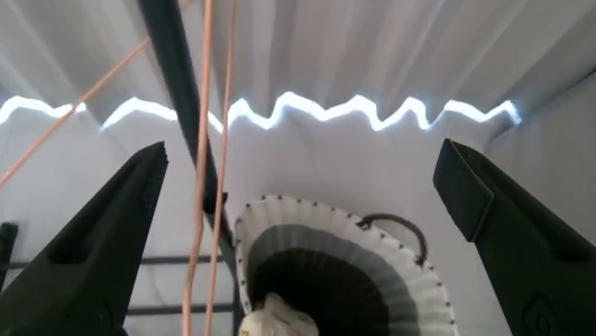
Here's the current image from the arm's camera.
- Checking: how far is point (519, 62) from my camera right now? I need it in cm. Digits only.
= 112.9
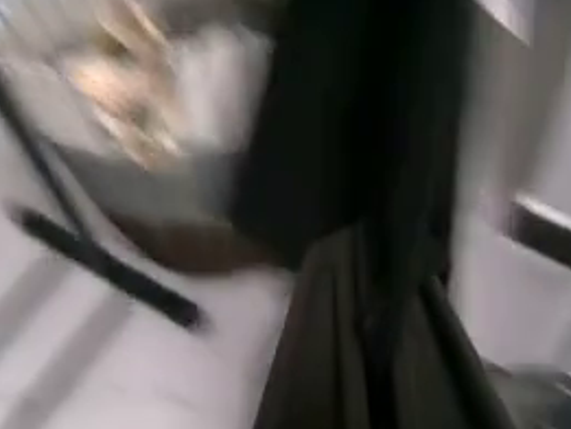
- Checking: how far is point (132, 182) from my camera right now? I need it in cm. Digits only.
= 93.4
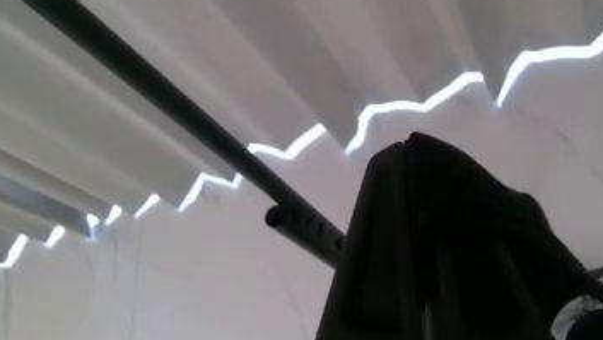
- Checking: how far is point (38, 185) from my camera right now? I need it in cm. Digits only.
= 162.4
